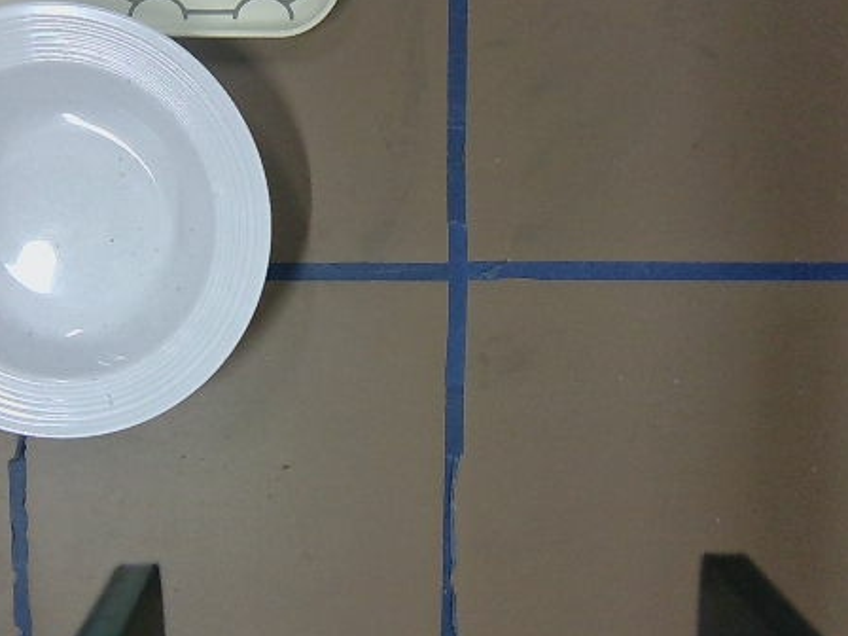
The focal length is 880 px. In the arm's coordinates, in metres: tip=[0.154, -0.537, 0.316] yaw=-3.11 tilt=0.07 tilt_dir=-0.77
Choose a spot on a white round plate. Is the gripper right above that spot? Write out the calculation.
White round plate: at (55, 218)
Where the gripper would land: (414, 343)
Error right in the picture ≈ -0.193 m
Error up in the picture ≈ 0.070 m
Picture right, in the arm's axes = (cos(yaw), sin(yaw)) = (cos(-3.11), sin(-3.11)) = (-1.000, -0.032)
Picture up, in the arm's axes = (-sin(yaw), cos(yaw)) = (0.032, -1.000)
Move = error right · picture right + error up · picture up = -0.193 · (-1.000, -0.032) + 0.070 · (0.032, -1.000) = (0.195, -0.064) m
Target = tip + move = (0.154, -0.537) + (0.195, -0.064) = (0.349, -0.601) m
Distance to move = √(0.195² + (-0.064)²) = 0.205 m
Lined up (within 0.02 m)? 0.205 ≥ 0.02, so no
